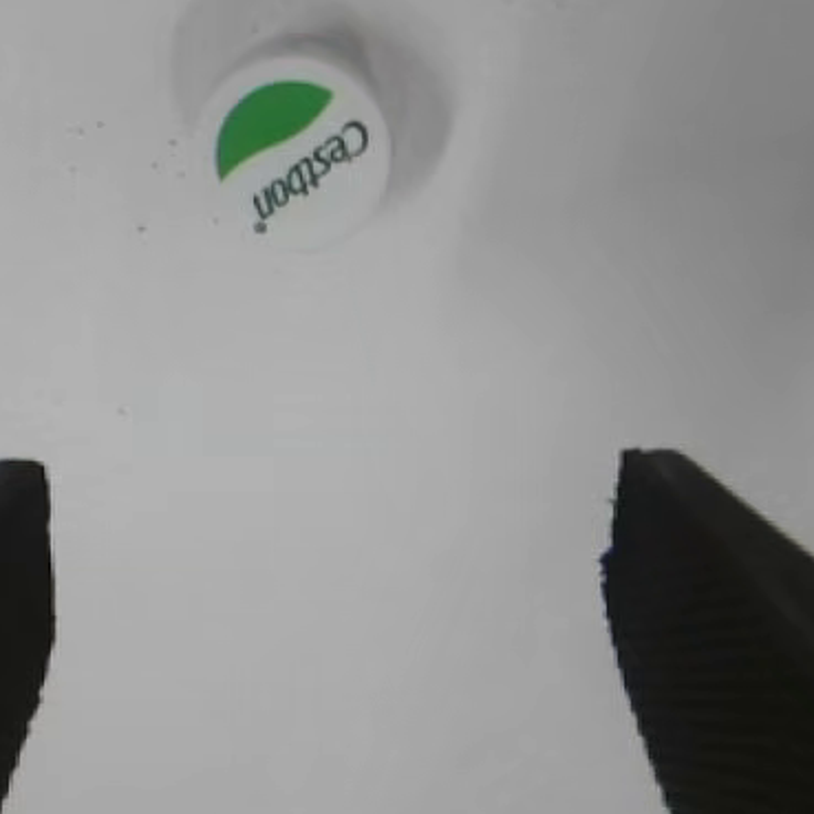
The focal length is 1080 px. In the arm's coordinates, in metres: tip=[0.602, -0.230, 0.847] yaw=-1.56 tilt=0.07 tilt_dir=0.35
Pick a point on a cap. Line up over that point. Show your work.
Cap: pixel (290, 153)
Spot straight below the gripper: (339, 343)
Offset right in the picture ≈ -0.008 m
Offset up in the picture ≈ 0.035 m
Picture right, in the arm's axes = (cos(yaw), sin(yaw)) = (cos(-1.56), sin(-1.56)) = (0.011, -1.000)
Picture up, in the arm's axes = (-sin(yaw), cos(yaw)) = (1.000, 0.011)
Move = offset right * picture right + offset up * picture up = -0.008 * (0.011, -1.000) + 0.035 * (1.000, 0.011) = (0.035, 0.008) m
Goal = tip + move = (0.602, -0.230) + (0.035, 0.008) = (0.637, -0.222) m
Length of the move = sqrt(0.035^2 + 0.008^2) = 0.036 m
Lined up before the move (within 0.02 m)? 0.036 >= 0.02, so no
